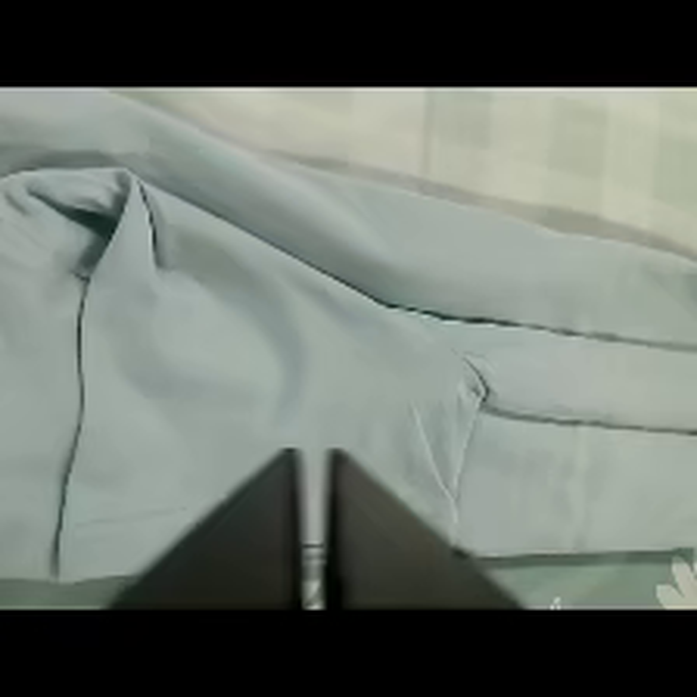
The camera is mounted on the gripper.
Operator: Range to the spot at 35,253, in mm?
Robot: Approx. 279 mm.
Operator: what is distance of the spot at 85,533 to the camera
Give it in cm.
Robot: Approx. 28.7 cm.
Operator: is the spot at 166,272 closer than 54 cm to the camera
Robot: Yep.
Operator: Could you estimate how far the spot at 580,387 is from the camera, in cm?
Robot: Approx. 40.3 cm.
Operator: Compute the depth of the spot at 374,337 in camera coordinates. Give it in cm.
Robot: Approx. 34.5 cm.
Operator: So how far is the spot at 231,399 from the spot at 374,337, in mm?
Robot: Approx. 75 mm.
